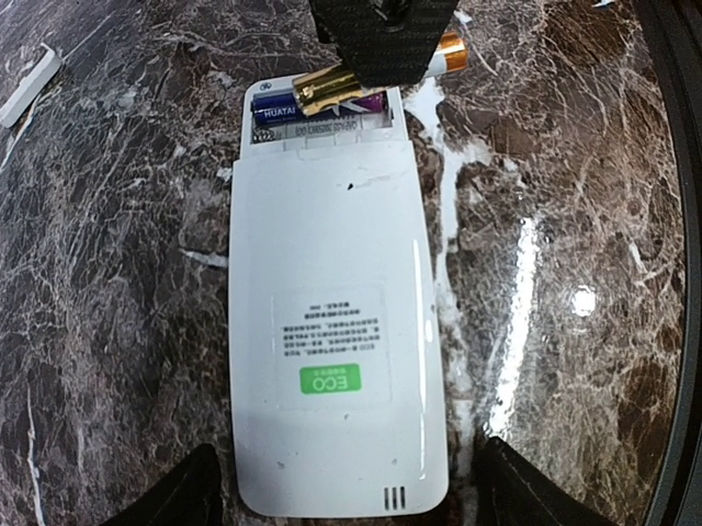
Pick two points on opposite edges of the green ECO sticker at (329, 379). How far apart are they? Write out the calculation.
True size ≈ 1.5 cm
Edges: (301, 381), (360, 377)
Size in the image = sqrt((360 - 301)^2 + (381 - 377)^2) = 59 px
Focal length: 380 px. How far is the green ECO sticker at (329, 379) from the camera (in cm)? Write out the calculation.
Depth = focal length * true size / size in the image = 380 * 1.5 / 59 = 9.7 cm
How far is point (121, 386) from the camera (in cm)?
11.1
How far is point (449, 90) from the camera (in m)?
0.13
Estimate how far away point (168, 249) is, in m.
0.12
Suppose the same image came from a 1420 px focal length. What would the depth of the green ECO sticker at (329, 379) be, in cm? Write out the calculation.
Depth = focal length * true size / size in the image = 1420 * 1.5 / 59 = 36.1 cm
